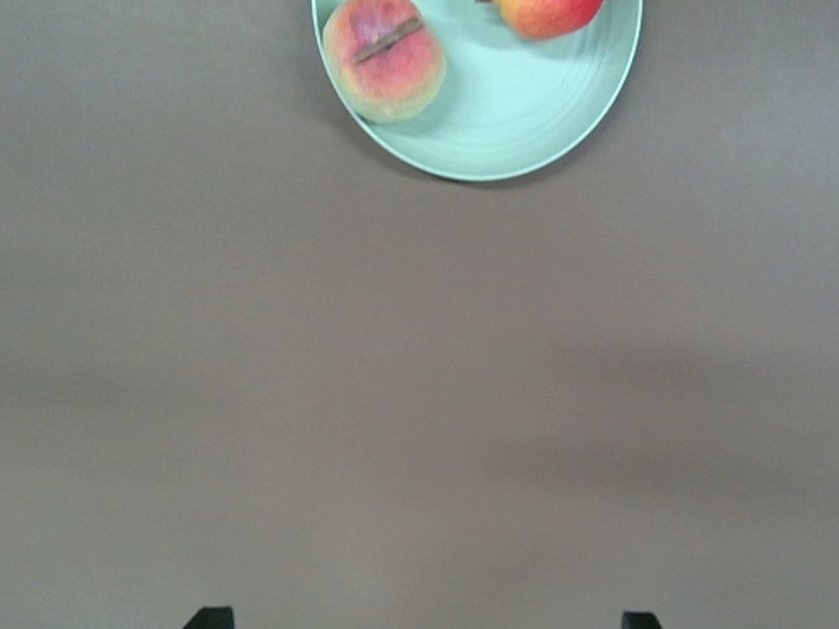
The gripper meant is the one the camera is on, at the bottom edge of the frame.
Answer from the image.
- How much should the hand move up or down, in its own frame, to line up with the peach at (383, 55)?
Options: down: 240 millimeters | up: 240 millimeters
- up: 240 millimeters
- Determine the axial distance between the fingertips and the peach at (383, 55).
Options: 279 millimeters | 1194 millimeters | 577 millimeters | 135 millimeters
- 279 millimeters
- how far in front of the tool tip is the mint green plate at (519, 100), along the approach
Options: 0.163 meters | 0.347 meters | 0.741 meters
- 0.347 meters
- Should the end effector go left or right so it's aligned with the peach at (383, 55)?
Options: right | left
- left
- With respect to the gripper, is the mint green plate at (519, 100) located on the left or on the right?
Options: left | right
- right
